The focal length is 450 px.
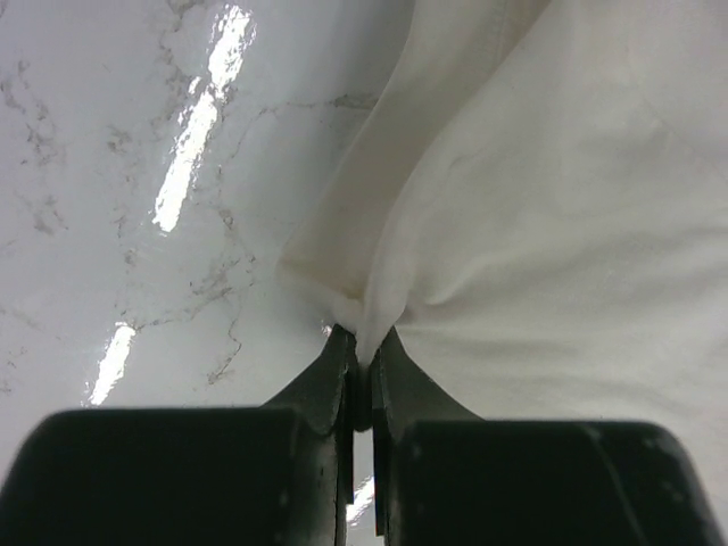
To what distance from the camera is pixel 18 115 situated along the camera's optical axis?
0.112 metres

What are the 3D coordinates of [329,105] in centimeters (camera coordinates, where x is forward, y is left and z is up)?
(11.9, 1.1, 4.5)

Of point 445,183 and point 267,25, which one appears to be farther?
point 445,183

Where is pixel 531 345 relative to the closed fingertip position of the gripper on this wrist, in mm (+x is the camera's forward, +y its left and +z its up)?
(10, -59, -7)

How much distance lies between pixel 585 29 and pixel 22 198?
0.158 m

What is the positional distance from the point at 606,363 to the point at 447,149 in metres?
0.106

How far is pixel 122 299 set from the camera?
139mm

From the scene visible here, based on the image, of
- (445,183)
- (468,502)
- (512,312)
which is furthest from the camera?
(512,312)

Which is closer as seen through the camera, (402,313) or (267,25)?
(267,25)

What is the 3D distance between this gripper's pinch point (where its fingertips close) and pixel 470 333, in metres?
0.036

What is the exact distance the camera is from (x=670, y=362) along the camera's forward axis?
174 mm

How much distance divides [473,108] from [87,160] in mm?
106

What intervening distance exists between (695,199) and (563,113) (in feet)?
0.185

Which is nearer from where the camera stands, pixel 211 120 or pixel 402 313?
pixel 211 120

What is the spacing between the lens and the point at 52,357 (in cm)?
14.6

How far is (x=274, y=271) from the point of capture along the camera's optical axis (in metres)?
0.140

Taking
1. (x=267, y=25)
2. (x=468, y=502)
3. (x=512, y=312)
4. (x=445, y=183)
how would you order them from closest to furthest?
1. (x=468, y=502)
2. (x=267, y=25)
3. (x=445, y=183)
4. (x=512, y=312)

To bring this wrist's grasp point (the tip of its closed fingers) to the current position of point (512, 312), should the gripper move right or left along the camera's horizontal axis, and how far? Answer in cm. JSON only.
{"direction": "right", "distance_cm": 5.0}

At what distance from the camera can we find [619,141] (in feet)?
0.423

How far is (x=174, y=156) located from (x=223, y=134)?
0.59 inches

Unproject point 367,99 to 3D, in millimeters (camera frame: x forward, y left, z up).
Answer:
(119, 1, 47)

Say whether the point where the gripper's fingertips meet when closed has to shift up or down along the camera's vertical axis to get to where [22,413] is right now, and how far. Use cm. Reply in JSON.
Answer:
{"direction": "down", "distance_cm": 3.0}

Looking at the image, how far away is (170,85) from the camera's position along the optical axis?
0.112 metres

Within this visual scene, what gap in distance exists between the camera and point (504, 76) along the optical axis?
0.119 metres

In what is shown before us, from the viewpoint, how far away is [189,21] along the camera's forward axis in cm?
10.6

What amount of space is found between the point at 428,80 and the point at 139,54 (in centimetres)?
7.3

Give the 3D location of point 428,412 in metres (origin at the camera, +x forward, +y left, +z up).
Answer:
(0.076, -0.010, -0.023)
